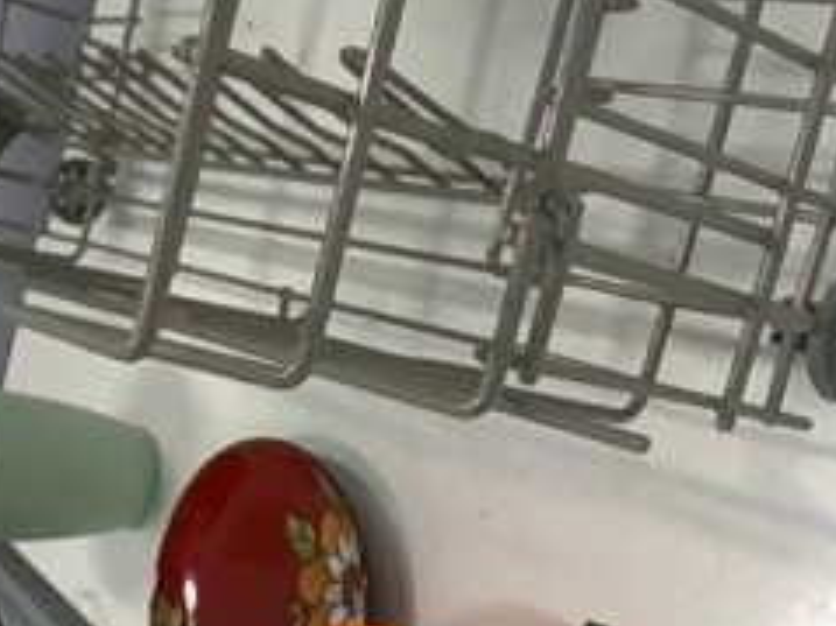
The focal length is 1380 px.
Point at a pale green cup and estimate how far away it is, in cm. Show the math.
Location: (8, 470)
Endpoints: (34, 396), (34, 536)
Size in the image = 536 - 396 = 140 px
True size ≈ 6.8 cm
Distance from the camera = focal length × true size / size in the image = 1380 × 6.8 / 140 = 67.0 cm
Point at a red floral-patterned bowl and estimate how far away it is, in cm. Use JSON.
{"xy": [264, 568], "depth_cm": 61.0}
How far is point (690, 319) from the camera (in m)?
0.444
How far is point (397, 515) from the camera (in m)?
0.554
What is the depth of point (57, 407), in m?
0.680
